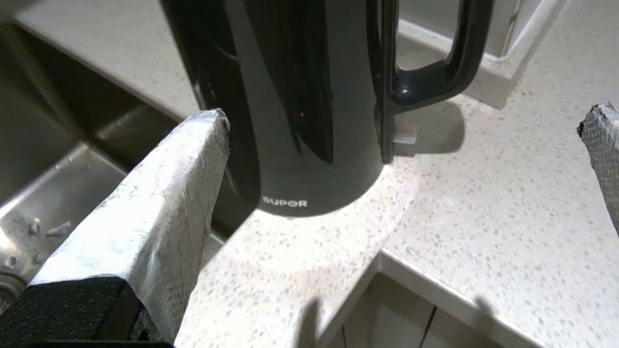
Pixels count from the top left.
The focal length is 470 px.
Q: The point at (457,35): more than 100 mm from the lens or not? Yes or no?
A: Yes.
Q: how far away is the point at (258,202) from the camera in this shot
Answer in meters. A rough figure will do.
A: The camera is 0.37 m from the point at (258,202).
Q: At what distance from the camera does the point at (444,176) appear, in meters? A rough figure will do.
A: It's about 0.38 m away.
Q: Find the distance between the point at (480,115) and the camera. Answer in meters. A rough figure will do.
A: Looks like 0.41 m.
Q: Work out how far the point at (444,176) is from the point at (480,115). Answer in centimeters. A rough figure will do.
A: roughly 8 cm
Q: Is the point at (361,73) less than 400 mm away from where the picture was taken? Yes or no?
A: Yes.
